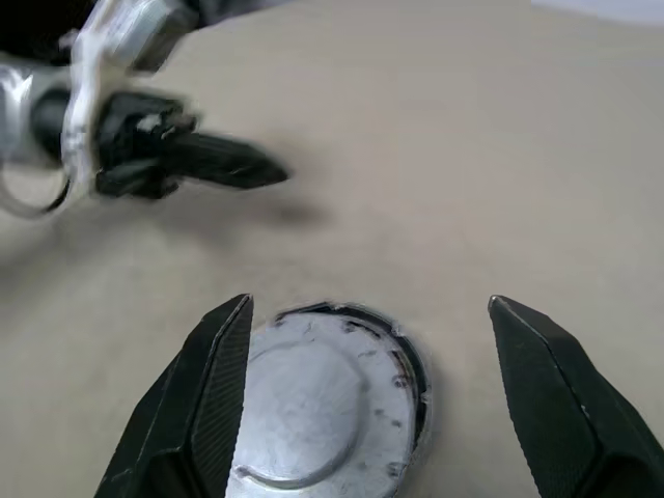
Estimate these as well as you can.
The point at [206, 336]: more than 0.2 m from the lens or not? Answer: no
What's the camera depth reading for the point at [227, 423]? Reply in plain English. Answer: 0.077 m.
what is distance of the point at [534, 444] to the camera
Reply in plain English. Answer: 0.078 m, roughly.
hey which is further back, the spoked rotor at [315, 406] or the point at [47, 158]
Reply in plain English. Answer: The more distant is the point at [47, 158].
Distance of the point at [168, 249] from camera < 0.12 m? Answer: no
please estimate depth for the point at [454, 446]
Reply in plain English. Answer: It's about 0.156 m away.
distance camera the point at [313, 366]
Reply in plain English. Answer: About 0.167 m from the camera.
